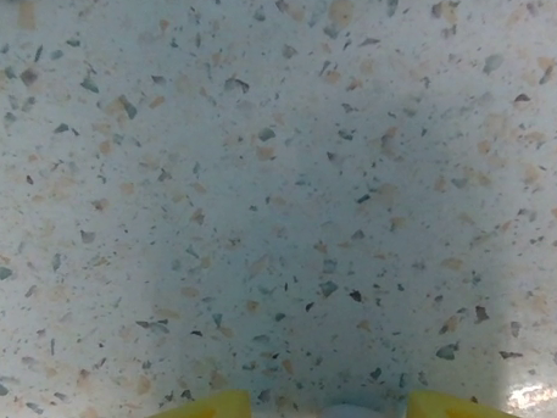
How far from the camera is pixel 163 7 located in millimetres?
93

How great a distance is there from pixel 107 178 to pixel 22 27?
0.107 ft

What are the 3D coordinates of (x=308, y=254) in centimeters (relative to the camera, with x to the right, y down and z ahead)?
(0.6, 0.9, 9.2)

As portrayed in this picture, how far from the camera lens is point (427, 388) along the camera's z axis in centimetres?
9.1

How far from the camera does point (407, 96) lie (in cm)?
8.6

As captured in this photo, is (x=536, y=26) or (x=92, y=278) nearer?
(x=536, y=26)

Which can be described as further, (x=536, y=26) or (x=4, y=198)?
(x=4, y=198)

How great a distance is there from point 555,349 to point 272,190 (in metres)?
0.062

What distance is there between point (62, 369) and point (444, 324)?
0.265 ft

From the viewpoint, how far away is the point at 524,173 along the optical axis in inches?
3.29

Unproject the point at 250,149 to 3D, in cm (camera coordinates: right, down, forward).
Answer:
(-0.5, -1.1, 9.2)

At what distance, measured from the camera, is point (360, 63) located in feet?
0.286

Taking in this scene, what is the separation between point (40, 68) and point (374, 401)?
93 mm

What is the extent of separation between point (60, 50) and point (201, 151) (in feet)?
0.110

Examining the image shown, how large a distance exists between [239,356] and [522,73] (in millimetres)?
76

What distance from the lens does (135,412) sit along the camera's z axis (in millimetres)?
103

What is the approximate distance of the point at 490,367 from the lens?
0.289ft

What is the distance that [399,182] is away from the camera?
88mm

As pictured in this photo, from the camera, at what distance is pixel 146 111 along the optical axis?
95 mm

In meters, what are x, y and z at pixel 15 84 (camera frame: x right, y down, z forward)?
(-0.051, -0.024, 0.100)
